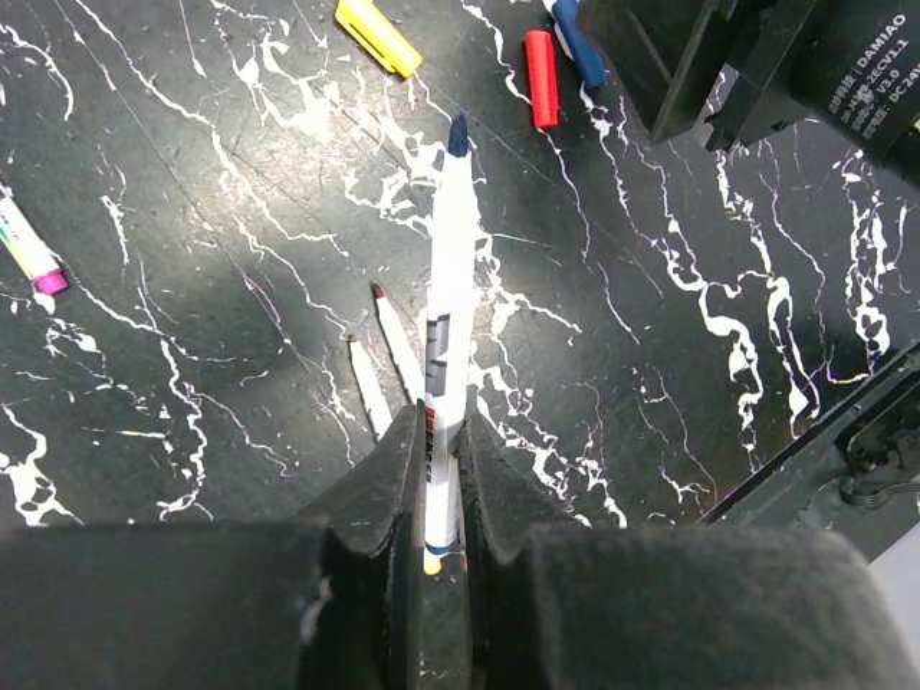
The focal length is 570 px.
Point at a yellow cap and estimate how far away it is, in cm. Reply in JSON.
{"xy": [378, 46], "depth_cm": 24.0}
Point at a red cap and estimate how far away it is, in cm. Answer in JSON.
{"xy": [541, 58], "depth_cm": 26.1}
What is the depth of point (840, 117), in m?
0.169
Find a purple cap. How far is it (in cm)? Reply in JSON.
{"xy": [49, 283], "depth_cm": 21.7}
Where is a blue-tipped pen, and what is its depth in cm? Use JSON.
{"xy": [457, 143], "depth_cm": 9.8}
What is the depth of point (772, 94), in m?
0.179
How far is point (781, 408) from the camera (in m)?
0.363
